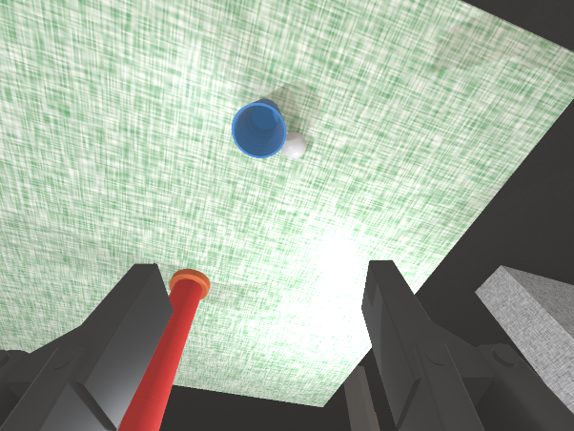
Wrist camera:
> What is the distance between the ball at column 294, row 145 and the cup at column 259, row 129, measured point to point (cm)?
6.7
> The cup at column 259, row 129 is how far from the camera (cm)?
43.6
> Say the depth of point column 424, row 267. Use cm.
60.8
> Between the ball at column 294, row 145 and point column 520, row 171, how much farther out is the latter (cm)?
70.9
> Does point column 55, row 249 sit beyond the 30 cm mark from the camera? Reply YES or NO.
YES
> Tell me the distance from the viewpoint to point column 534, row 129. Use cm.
44.1
